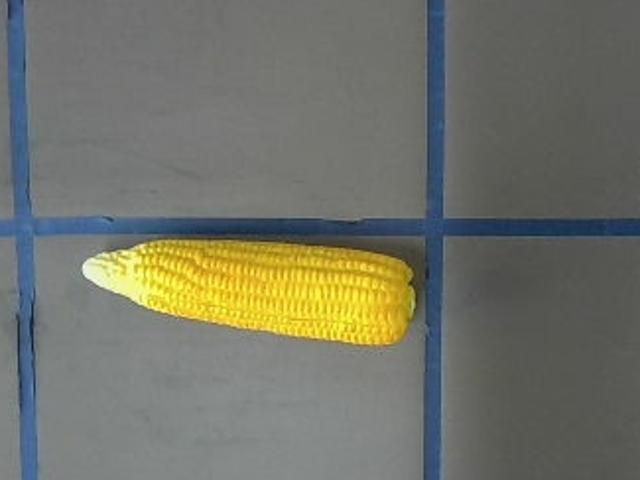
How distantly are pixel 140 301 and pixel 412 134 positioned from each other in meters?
0.178

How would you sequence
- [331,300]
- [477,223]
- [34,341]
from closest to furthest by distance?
1. [331,300]
2. [477,223]
3. [34,341]

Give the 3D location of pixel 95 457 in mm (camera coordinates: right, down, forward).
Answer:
(-133, 130, 562)

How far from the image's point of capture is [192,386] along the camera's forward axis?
0.550 m

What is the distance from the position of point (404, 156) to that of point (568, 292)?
123 mm

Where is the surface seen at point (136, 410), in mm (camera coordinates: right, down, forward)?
(-108, 101, 555)

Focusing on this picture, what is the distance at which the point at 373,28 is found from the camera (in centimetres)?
51.3

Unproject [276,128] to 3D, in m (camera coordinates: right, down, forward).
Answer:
(-0.025, -0.064, 0.527)

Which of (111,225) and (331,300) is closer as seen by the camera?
(331,300)

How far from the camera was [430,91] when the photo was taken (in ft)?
1.684

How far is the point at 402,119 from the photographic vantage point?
20.36 inches

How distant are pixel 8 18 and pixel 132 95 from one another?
84 millimetres

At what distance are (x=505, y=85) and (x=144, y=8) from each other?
21.0cm

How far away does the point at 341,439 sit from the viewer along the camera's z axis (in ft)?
1.781

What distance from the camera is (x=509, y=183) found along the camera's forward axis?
1.686ft

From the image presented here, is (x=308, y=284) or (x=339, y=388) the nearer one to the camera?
(x=308, y=284)

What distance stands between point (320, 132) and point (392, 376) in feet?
0.488

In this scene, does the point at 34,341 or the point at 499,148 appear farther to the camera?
the point at 34,341

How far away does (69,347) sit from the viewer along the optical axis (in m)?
0.556

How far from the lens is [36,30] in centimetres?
53.6

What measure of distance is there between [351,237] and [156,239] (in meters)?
0.114

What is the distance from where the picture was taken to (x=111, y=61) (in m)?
0.533

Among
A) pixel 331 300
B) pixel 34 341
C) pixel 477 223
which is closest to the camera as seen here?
pixel 331 300
